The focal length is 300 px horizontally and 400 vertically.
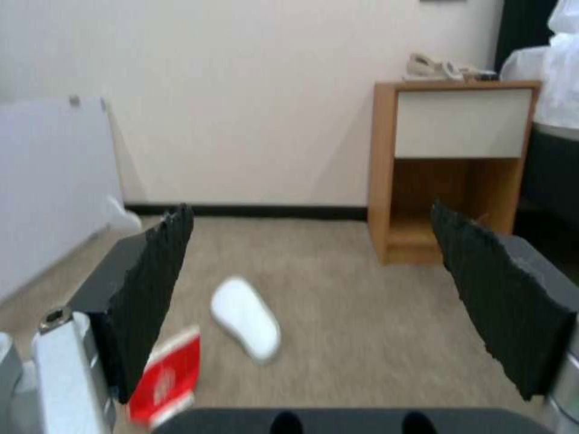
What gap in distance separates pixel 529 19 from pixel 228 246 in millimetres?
1154

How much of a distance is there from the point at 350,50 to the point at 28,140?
109.8 centimetres

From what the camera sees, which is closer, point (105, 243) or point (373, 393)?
point (373, 393)

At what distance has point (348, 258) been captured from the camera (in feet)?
3.353

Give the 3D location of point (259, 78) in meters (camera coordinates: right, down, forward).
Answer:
(-0.117, -0.419, 1.167)

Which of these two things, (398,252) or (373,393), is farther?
(398,252)

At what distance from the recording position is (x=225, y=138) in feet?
4.097

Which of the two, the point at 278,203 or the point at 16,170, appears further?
the point at 278,203

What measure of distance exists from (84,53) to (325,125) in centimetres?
101.3

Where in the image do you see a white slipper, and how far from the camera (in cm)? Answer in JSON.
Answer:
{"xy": [246, 316], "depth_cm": 72.7}

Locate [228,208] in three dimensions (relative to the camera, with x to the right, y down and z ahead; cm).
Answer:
(-27.4, -3.3, 132.6)

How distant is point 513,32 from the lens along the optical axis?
38.25 inches

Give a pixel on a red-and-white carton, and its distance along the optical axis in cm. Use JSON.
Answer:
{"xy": [166, 377], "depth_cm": 56.0}

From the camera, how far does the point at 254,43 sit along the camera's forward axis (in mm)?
1133

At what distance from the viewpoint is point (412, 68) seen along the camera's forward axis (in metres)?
1.028

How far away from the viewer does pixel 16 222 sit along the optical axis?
0.869 m

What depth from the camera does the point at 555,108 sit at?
76.2cm

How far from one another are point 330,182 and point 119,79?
3.081ft

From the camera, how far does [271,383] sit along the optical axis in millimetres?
618
